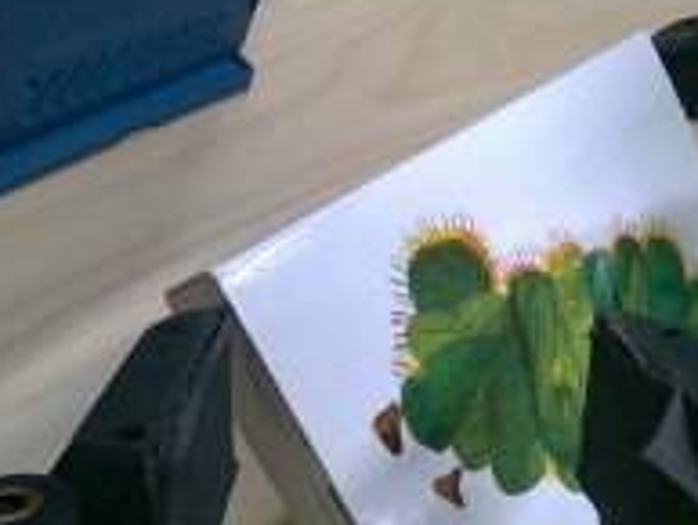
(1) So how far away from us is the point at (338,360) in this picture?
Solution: Its depth is about 3.9 inches.
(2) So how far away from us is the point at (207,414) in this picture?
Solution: Its depth is about 3.3 inches.
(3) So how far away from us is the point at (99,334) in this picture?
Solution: Its depth is about 6.9 inches.
